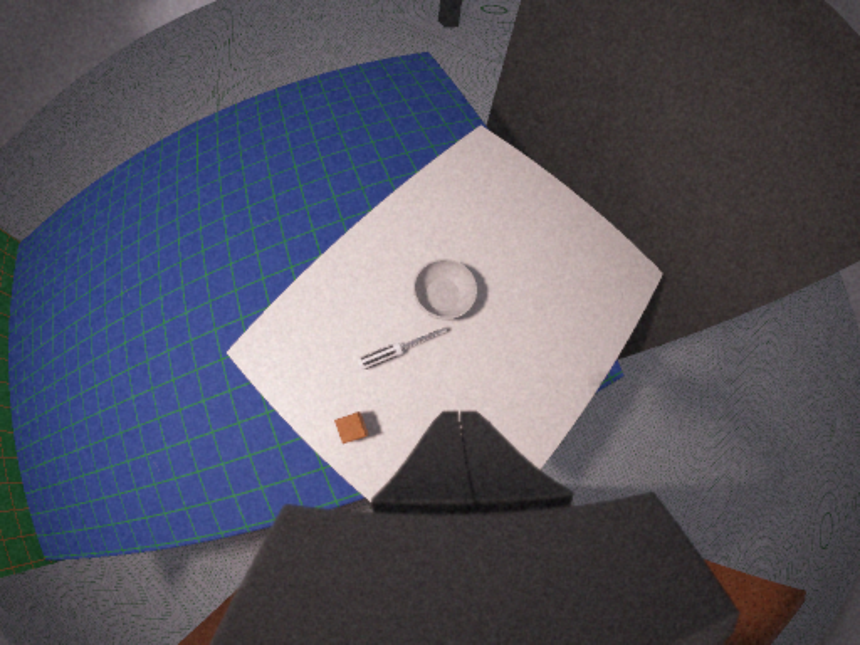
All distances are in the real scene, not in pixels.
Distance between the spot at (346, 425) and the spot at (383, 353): 3.9 inches
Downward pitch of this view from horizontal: 74°
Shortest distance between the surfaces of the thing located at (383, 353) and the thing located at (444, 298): 0.4 inches
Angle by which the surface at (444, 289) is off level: 0°
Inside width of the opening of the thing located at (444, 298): 3.0 inches
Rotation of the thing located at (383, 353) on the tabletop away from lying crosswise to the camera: 24°
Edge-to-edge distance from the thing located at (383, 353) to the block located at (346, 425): 2.1 inches
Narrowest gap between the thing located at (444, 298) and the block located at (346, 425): 5.8 inches
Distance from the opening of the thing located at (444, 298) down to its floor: 1.0 inches
